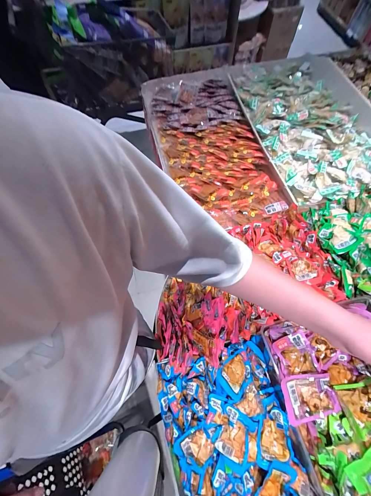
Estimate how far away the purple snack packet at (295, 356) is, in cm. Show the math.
Opposite edges: (294, 332), (312, 372)
True size: about 8.6 cm
Size in the image = sqrt((312 - 294)^2 + (372 - 332)^2) = 44 px
Focal length: about 230 px
Distance = focal length * true size / size in the image = 230 * 8.6 / 44 = 45.0 cm
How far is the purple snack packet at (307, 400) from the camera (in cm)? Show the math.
Opposite edges: (285, 409), (335, 393)
True size: about 9.3 cm
Size in the image = sqrt((335 - 285)^2 + (409 - 393)^2) = 52 px
Distance = focal length * true size / size in the image = 230 * 9.3 / 52 = 41.1 cm
